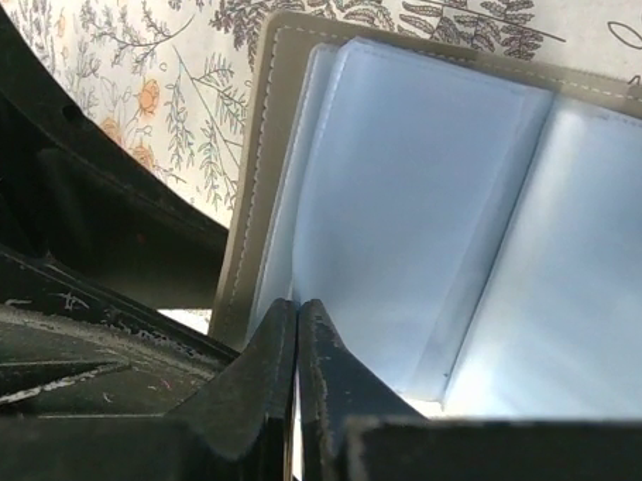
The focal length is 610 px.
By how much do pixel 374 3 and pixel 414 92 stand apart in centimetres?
8.8

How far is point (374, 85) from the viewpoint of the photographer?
128mm

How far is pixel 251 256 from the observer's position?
150mm

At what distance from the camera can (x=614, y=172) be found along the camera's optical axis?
0.131 meters

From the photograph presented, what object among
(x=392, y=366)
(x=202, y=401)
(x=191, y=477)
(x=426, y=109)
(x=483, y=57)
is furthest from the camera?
(x=483, y=57)

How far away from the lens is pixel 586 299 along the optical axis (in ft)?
0.447

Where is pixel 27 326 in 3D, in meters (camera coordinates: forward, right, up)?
(0.128, -0.063, -0.018)

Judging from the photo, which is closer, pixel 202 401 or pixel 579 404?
pixel 202 401

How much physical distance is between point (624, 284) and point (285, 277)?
2.95 inches

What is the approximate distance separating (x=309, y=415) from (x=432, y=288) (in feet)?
0.229

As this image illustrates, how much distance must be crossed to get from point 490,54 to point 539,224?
6.1 centimetres

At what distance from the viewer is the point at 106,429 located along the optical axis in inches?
1.30

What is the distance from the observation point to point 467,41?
17.9 centimetres

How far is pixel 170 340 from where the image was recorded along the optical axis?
0.456 feet

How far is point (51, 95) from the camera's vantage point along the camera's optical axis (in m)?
0.164

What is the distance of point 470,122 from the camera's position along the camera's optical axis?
0.428 feet

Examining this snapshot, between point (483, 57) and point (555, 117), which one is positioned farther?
point (483, 57)

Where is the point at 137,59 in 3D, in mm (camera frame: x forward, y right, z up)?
(319, -97, 96)

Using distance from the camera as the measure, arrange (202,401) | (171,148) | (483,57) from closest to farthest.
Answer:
(202,401) < (483,57) < (171,148)

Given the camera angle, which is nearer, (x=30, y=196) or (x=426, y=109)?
(x=426, y=109)

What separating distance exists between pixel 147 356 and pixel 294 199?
0.161 ft

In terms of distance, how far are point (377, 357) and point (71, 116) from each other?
0.106 meters

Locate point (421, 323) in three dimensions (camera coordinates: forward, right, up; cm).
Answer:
(14.7, 2.4, -2.0)
